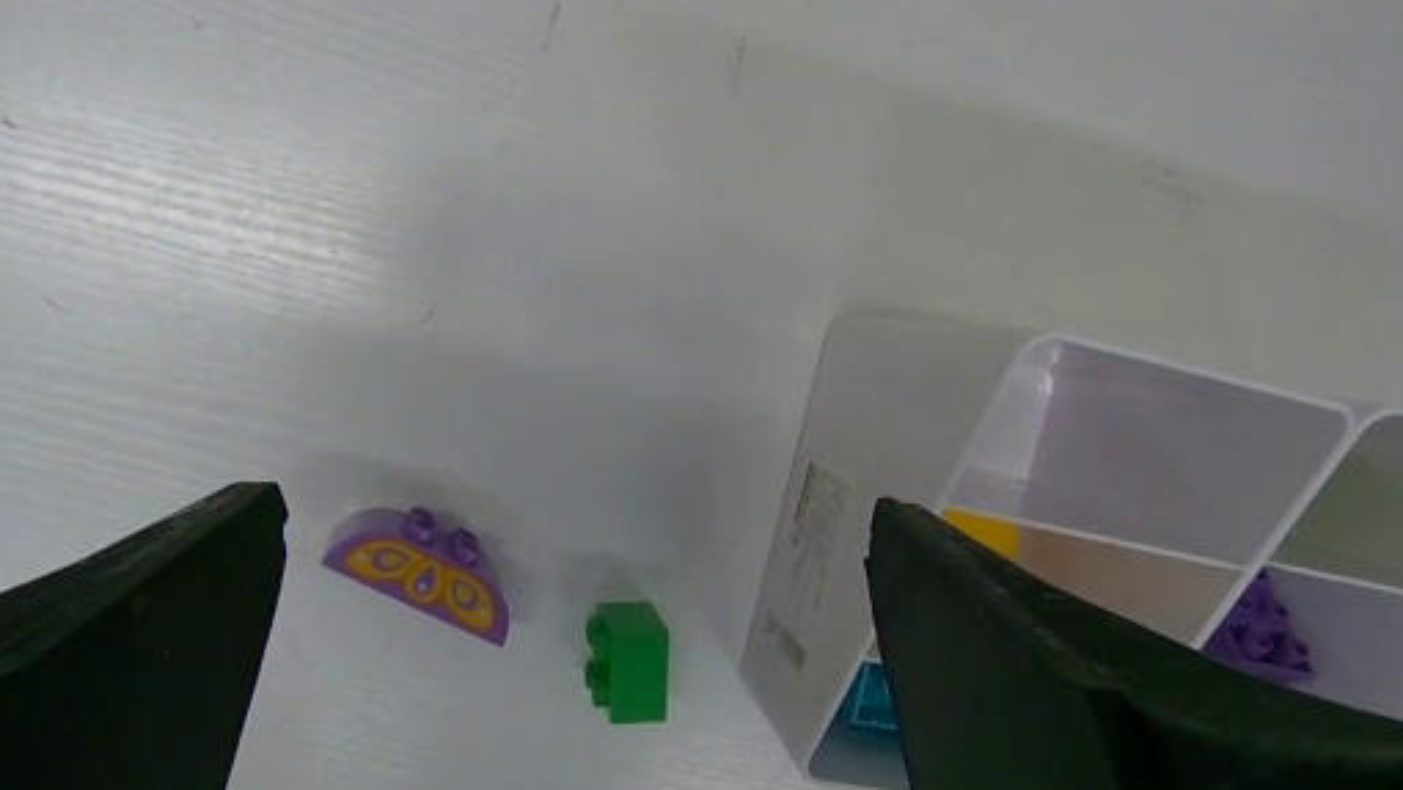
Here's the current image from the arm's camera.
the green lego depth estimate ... 0.353 m
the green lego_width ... 0.026 m
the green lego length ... 0.039 m
